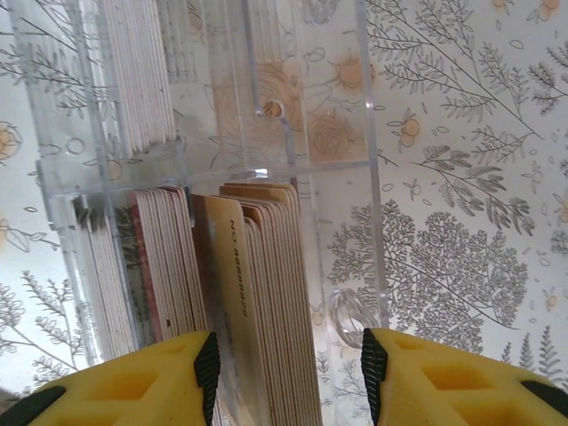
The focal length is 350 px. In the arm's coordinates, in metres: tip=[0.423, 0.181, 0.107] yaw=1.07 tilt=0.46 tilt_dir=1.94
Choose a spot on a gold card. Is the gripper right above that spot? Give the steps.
Gold card: pixel (226, 293)
Where the gripper would land: (288, 341)
Offset right in the image: about -0.016 m
Offset up in the image: about 0.012 m
Image right, in the arm's axes = (cos(yaw), sin(yaw)) = (cos(1.07), sin(1.07)) = (0.480, 0.877)
Image up, in the arm's axes = (-sin(yaw), cos(yaw)) = (-0.877, 0.480)
Move = offset right * image right + offset up * image up = -0.016 * (0.480, 0.877) + 0.012 * (-0.877, 0.480) = (-0.018, -0.008) m
Target = tip + move = (0.423, 0.181) + (-0.018, -0.008) = (0.405, 0.173) m
Distance to move = sqrt((-0.018)^2 + (-0.008)^2) = 0.01970 m
Lined up (within 0.02 m)? 0.01970 < 0.02, so yes
